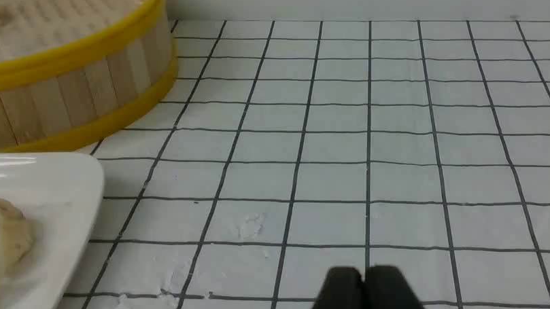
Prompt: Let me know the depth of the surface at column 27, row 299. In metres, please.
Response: 0.313 metres

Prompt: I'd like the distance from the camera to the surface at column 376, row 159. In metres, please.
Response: 0.411 metres

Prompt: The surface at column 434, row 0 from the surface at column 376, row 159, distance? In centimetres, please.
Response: 24.6 centimetres

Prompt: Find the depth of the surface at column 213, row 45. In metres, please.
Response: 0.589 metres

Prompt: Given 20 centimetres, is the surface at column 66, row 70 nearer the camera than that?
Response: no

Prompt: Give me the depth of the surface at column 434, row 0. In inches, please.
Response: 23.0 inches

